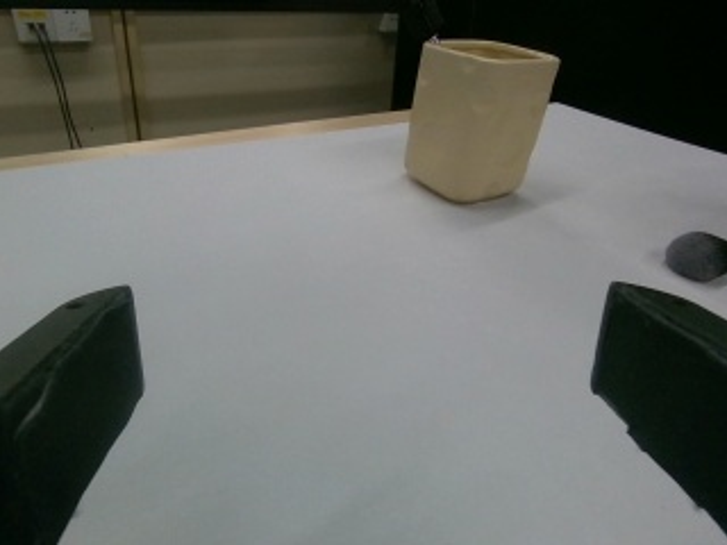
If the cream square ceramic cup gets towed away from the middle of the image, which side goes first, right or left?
right
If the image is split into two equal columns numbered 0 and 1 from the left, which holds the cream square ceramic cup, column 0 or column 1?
column 1
